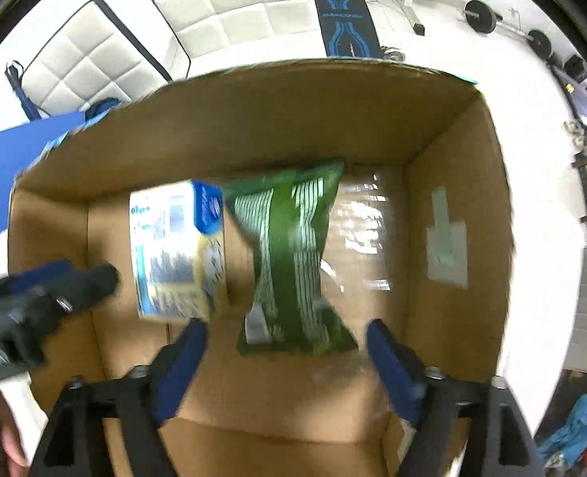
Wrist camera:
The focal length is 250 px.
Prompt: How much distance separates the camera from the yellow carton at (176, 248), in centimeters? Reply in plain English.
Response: Looking through the camera, the yellow carton at (176, 248) is about 14.5 centimeters away.

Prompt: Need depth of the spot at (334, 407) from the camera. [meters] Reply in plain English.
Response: The camera is separated from the spot at (334, 407) by 0.164 meters.

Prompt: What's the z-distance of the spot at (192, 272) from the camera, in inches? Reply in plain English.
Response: The distance between the lens and the spot at (192, 272) is 5.7 inches.

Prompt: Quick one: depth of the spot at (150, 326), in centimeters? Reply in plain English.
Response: Along the camera's viewing axis, the spot at (150, 326) is 18.0 centimeters out.

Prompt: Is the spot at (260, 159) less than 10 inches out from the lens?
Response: Yep.

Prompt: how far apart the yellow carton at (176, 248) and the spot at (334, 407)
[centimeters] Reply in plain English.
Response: The spot at (334, 407) lies at a distance from the yellow carton at (176, 248) of about 17.2 centimeters.

